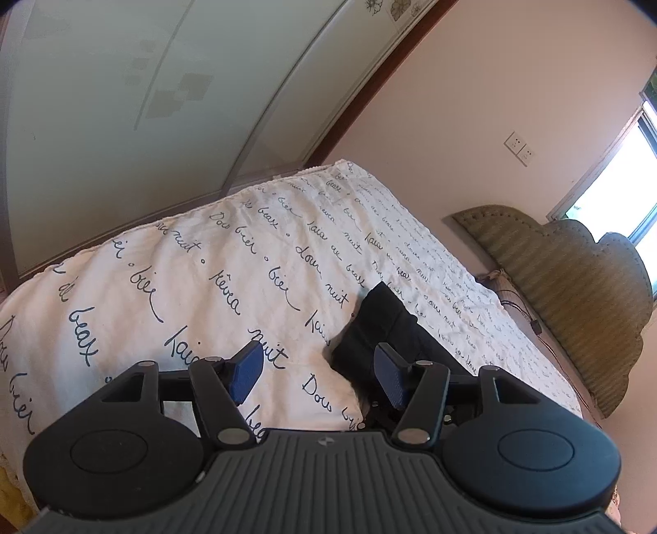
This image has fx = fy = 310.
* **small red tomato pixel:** no small red tomato visible
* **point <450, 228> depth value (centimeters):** 151.9
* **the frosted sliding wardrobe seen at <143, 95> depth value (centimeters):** 40.2
